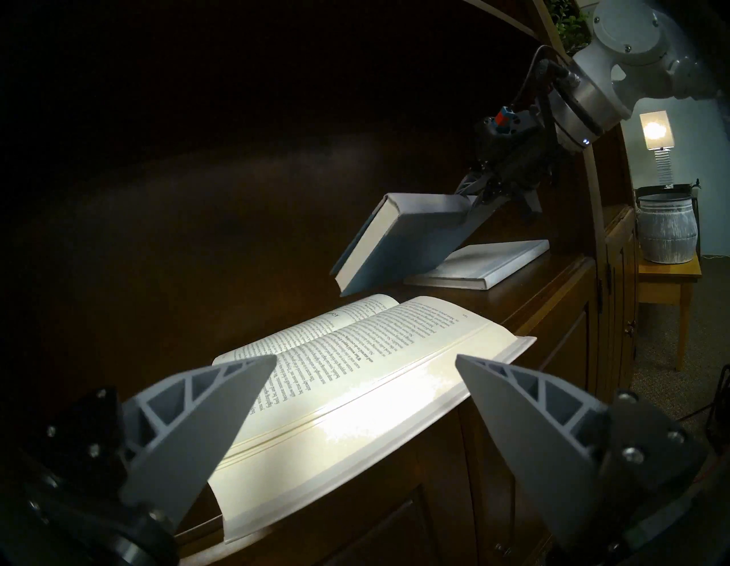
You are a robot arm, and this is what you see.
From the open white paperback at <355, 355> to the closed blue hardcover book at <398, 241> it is 19 centimeters.
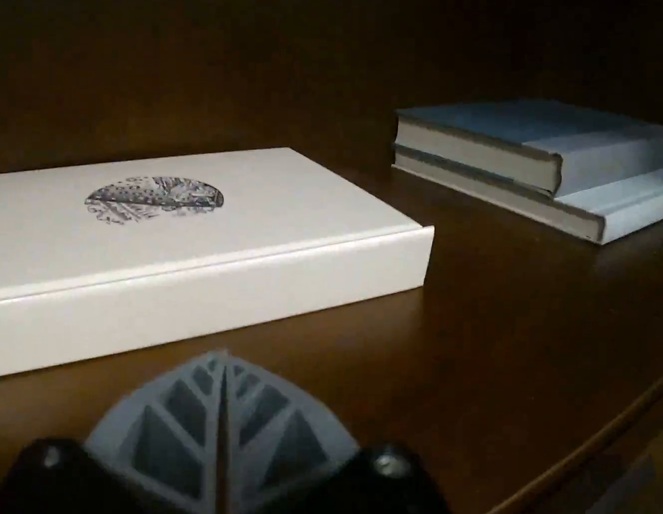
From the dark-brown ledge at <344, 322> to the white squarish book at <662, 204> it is 29 centimeters.
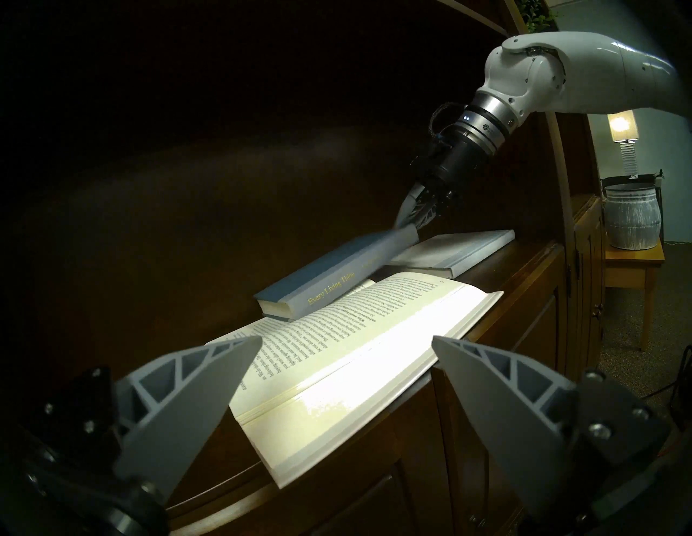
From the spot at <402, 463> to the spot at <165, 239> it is 42 centimeters.
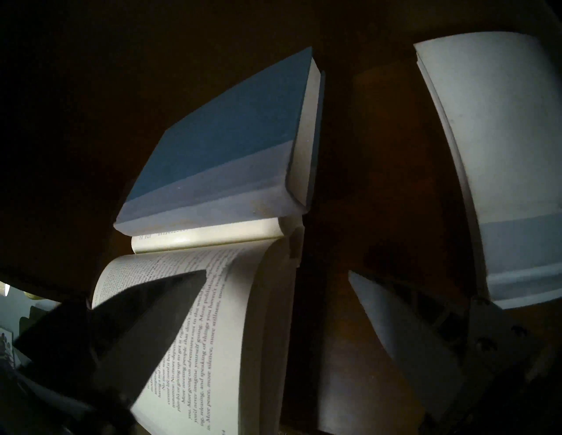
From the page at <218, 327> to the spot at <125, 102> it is 32 centimeters.
